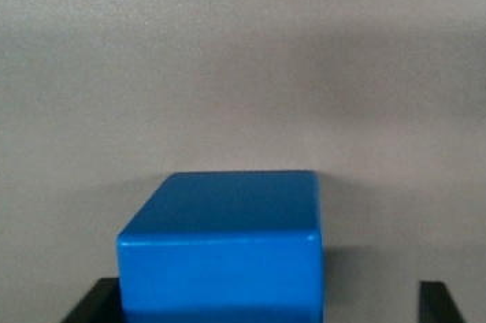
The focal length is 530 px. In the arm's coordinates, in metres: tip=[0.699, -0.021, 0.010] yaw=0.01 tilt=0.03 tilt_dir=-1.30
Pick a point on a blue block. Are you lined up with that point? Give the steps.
Blue block: at (219, 256)
Going straight down, the gripper lands at: (277, 297)
Gap right in the picture ≈ -0.012 m
Gap up in the picture ≈ 0.030 m
Picture right, in the arm's axes = (cos(yaw), sin(yaw)) = (cos(0.01), sin(0.01)) = (1.000, 0.010)
Picture up, in the arm's axes = (-sin(yaw), cos(yaw)) = (-0.010, 1.000)
Move = gap right × picture right + gap up × picture up = -0.012 × (1.000, 0.010) + 0.030 × (-0.010, 1.000) = (-0.012, 0.030) m
New position = tip + move = (0.699, -0.021) + (-0.012, 0.030) = (0.687, 0.009) m
Distance to move = √((-0.012)² + 0.030²) = 0.032 m
Lined up (within 0.02 m)? 0.032 ≥ 0.02, so no
